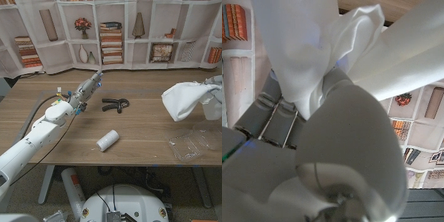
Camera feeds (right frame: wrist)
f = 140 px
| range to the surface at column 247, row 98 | 586 mm |
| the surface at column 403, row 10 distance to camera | 555 mm |
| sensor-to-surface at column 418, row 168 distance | 931 mm |
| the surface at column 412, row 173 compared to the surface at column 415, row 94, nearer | The surface at column 415, row 94 |
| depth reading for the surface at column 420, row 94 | 802 mm |
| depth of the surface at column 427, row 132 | 867 mm |
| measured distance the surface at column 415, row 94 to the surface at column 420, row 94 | 32 mm |
